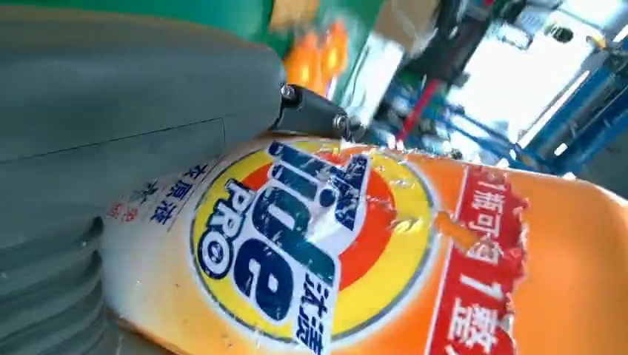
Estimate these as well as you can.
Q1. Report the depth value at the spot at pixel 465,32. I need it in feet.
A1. 5.1ft

